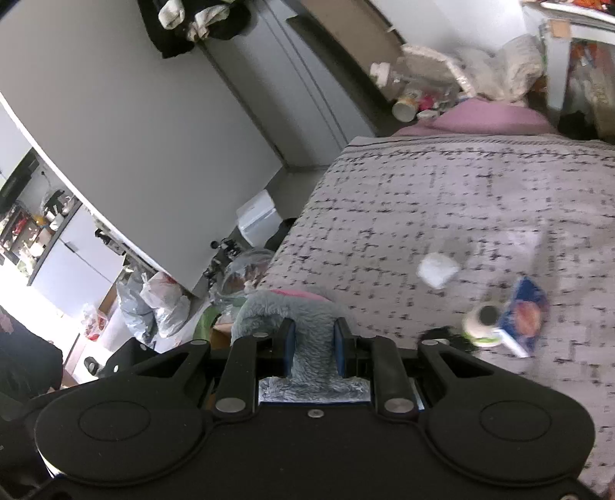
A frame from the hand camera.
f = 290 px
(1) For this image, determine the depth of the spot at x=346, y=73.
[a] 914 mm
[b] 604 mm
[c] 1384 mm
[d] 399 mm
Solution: b
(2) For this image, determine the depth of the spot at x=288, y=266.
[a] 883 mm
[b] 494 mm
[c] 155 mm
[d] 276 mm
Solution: b
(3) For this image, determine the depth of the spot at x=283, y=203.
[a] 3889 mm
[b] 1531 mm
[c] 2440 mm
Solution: b
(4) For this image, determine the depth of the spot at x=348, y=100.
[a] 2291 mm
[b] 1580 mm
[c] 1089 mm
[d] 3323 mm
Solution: c
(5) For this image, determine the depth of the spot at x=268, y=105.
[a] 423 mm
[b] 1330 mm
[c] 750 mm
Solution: b
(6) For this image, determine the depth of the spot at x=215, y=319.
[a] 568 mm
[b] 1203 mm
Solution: b
